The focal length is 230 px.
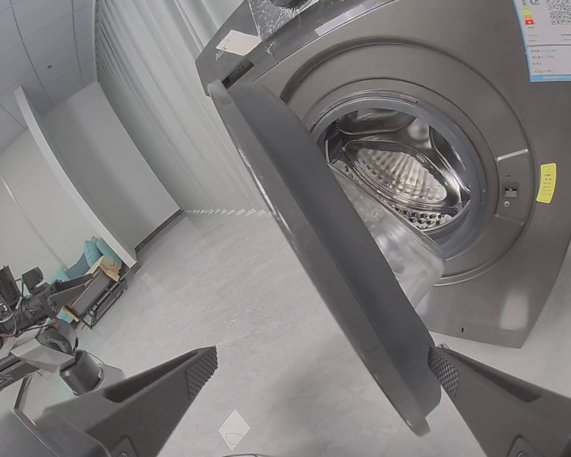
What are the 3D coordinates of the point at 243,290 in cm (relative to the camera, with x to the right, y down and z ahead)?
(-22.7, 32.9, 117.9)

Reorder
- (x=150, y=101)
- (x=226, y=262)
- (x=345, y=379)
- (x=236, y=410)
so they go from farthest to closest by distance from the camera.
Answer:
(x=150, y=101) → (x=226, y=262) → (x=236, y=410) → (x=345, y=379)

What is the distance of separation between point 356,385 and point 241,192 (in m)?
1.687

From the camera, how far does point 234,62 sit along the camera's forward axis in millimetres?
339

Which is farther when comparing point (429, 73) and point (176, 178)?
point (176, 178)

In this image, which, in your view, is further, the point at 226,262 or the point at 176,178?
the point at 176,178

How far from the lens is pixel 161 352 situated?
108.4 cm

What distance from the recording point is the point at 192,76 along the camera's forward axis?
4.183ft

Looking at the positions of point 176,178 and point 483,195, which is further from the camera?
point 176,178

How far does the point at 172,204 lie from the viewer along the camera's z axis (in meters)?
3.554

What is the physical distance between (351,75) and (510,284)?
42.5 cm

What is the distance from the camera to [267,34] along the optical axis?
0.268 meters

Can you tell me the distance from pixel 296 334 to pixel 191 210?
2.989 meters

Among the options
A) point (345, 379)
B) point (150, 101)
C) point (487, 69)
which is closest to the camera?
point (487, 69)

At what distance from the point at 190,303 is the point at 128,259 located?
167.5 centimetres

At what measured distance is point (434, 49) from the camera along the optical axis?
0.550 ft

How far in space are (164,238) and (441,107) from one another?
360.9cm

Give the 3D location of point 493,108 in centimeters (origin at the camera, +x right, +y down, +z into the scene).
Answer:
(22.0, -13.6, 16.3)

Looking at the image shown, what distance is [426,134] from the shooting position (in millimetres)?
473

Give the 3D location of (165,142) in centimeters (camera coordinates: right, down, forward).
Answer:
(-129.6, -91.4, 222.5)

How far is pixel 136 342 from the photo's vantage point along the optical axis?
1.293 meters

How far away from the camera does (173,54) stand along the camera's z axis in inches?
48.22

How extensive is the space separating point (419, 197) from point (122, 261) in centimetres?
307.0
